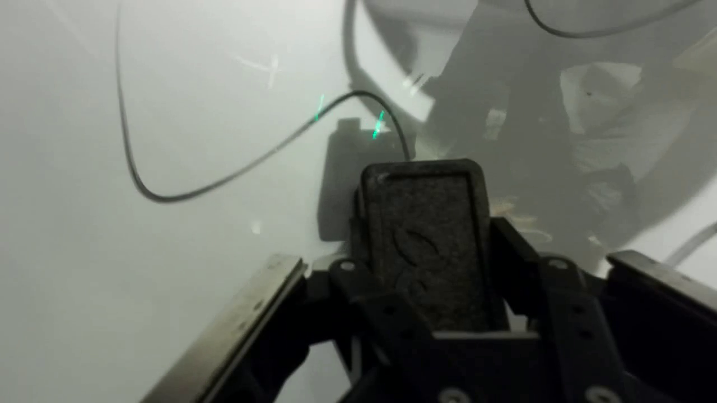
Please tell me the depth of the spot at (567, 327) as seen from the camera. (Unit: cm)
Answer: 9.0 cm
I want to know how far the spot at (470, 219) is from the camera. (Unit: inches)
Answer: 6.2 in
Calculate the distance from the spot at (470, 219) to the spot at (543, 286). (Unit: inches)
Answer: 2.0 in
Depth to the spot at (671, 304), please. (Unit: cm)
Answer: 10.6 cm
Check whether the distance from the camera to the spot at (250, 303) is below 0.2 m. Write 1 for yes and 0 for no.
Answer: 1
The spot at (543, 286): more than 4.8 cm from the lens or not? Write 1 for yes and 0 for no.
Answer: 1
